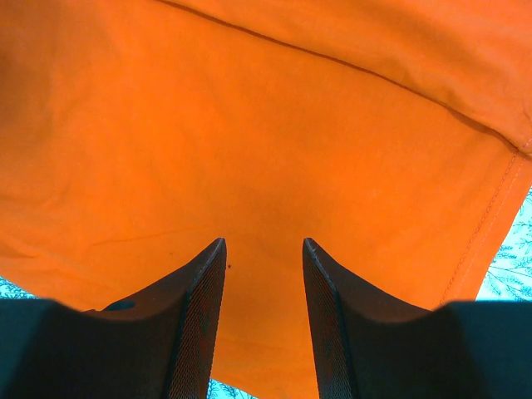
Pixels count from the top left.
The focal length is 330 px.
(1) With a tolerance of 4 centimeters, is the gripper pointed at the orange cloth at pixel (167, 128)? (Y/N)
Solution: N
(2) how far forward must the claw go to be level with the orange cloth at pixel (167, 128)
[centimetres] Answer in a sentence.
Solution: Along the tool axis, the orange cloth at pixel (167, 128) sits beyond the tool tip by 10.6 centimeters.
